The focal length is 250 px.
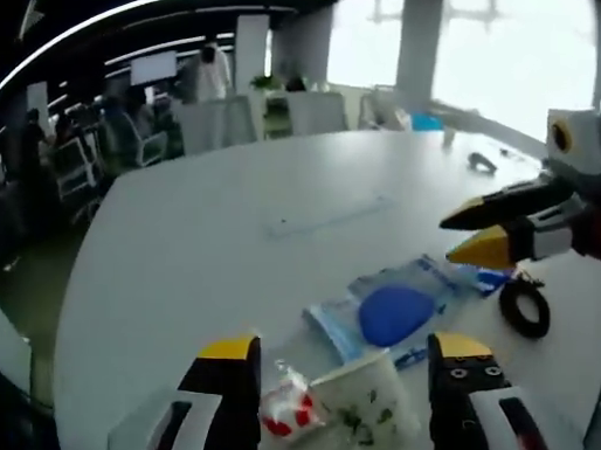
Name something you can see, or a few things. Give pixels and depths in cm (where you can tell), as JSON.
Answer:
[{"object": "blue disc", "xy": [396, 312], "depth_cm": 27.4}, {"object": "white table", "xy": [186, 261], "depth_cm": 37.9}, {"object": "clear plastic bottle", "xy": [283, 408]}, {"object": "white power strip", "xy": [326, 214], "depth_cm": 48.3}, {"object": "blue wrapper", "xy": [485, 279], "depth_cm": 30.2}, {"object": "white paper cup", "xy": [358, 399], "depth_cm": 14.4}]

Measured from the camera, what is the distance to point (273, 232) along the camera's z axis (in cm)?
44.0

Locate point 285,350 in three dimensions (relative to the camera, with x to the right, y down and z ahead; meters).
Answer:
(-0.020, 0.139, 0.254)

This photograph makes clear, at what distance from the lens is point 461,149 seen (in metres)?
0.98

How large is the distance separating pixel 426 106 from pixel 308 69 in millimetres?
2904

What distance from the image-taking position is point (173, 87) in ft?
8.05

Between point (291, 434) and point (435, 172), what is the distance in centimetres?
77.5

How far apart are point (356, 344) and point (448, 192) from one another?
51.9 cm

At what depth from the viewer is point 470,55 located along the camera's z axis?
1602 mm

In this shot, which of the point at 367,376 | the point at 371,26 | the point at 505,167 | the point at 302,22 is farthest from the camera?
the point at 302,22

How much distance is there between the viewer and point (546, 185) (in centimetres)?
13.0

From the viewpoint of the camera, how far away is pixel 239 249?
1.317ft

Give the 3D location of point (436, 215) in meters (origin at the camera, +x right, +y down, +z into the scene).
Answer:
(0.292, -0.022, 0.479)

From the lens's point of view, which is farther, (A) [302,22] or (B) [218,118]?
(A) [302,22]

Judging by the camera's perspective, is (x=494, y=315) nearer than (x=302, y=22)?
Yes

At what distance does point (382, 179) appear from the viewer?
62.9cm

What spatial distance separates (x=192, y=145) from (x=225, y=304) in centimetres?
109.7

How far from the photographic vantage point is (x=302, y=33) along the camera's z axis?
159.22 inches
